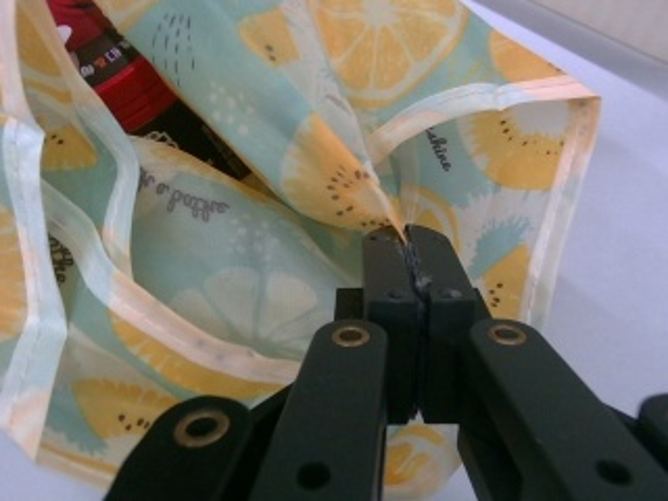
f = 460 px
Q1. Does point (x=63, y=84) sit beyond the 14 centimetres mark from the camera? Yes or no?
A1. no

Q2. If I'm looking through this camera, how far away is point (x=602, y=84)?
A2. 17.3 centimetres

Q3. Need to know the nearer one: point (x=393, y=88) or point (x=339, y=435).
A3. point (x=339, y=435)

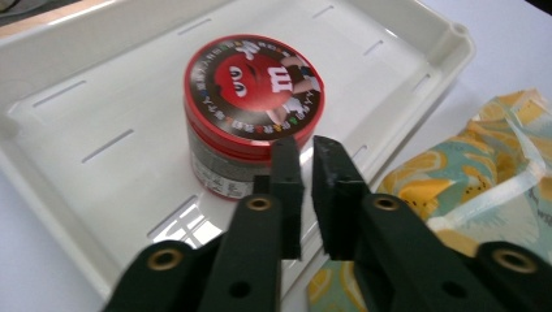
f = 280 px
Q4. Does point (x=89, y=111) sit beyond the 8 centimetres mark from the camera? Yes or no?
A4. yes

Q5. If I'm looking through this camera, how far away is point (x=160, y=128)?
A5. 19.5 centimetres

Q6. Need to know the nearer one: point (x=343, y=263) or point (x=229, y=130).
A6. point (x=229, y=130)

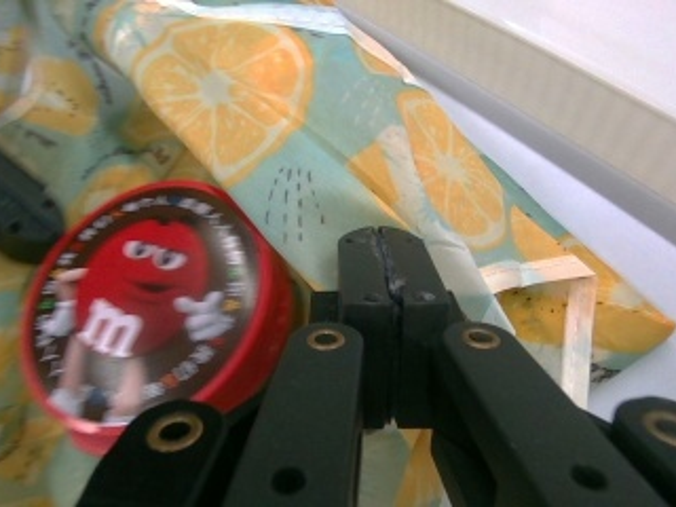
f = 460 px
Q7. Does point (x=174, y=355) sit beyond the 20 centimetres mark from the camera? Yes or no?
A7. no

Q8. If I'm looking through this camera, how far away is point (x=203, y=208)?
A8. 11.6 centimetres

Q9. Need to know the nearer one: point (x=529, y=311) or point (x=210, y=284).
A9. point (x=210, y=284)

